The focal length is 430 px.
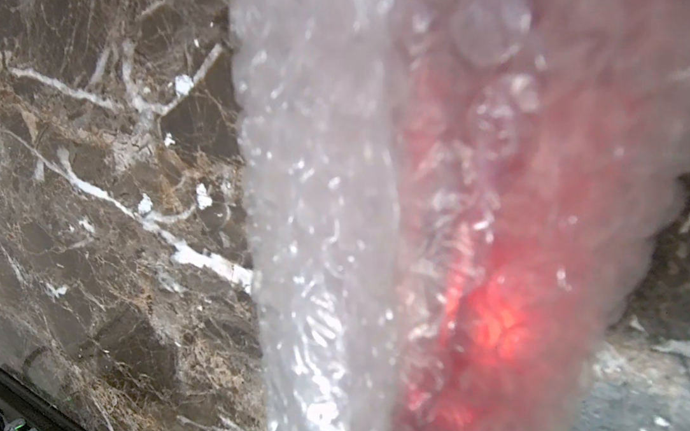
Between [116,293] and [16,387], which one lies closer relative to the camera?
[116,293]

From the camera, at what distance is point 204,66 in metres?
0.159

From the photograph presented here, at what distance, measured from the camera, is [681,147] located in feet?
0.311

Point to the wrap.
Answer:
[482,309]

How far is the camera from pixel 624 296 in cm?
10.6

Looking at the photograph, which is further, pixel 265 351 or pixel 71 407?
pixel 71 407

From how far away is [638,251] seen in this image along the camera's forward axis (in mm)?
102

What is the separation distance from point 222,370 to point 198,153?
0.095 metres

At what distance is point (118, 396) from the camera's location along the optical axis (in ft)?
0.851

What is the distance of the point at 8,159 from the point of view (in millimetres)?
251

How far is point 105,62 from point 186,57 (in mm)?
48

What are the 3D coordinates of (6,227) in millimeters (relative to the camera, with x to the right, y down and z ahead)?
(-219, 8, 277)

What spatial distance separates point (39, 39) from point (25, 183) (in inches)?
3.26

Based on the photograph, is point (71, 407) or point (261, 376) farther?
point (71, 407)

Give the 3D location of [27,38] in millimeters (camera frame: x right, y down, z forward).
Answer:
(-149, -76, 210)

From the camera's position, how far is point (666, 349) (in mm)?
104

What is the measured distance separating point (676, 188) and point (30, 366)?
407 millimetres

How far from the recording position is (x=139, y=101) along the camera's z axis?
0.181 meters
